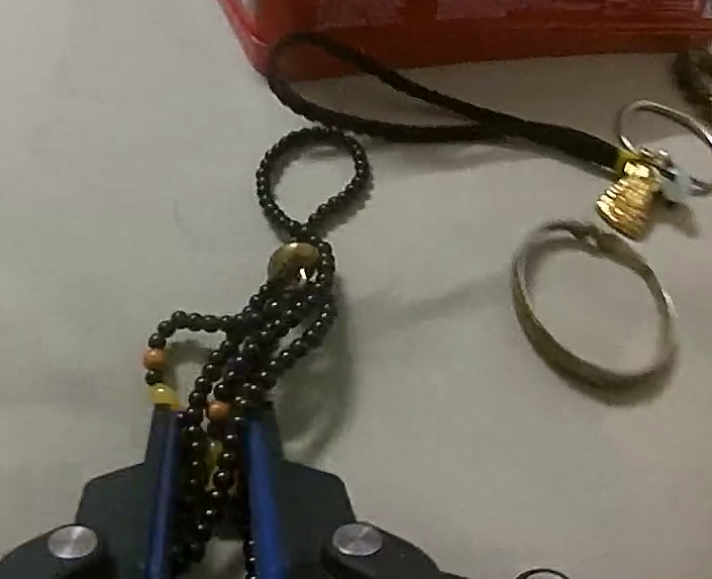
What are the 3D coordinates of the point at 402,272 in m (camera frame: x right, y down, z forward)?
(0.012, -0.004, 0.153)

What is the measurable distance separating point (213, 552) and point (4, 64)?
0.181 m

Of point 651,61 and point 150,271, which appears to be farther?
point 651,61

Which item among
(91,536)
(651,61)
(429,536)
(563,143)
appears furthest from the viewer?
(651,61)

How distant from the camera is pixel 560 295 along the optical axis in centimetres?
15.6

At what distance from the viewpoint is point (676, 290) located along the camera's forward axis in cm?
16.4

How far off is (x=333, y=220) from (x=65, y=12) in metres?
0.149

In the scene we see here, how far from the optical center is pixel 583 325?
5.98 inches

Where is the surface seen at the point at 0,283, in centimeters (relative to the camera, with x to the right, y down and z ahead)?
(-8.6, -0.1, 13.3)

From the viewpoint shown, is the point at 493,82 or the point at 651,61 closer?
the point at 493,82

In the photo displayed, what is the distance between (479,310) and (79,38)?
6.60 inches

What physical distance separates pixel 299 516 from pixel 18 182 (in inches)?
4.94

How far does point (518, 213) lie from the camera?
6.75 inches

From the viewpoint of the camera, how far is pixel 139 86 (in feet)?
0.601

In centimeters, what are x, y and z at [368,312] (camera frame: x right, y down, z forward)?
(0.3, 0.5, 14.5)

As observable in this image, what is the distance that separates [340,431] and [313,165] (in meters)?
0.079

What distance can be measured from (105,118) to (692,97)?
0.231 metres

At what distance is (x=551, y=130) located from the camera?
0.188 metres

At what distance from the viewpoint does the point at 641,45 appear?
0.805ft

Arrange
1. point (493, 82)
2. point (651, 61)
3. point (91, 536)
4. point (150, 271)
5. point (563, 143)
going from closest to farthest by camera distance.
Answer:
point (91, 536)
point (150, 271)
point (563, 143)
point (493, 82)
point (651, 61)

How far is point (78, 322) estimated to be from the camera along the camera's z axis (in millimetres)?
131

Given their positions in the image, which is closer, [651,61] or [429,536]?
[429,536]

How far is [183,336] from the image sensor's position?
5.21 inches
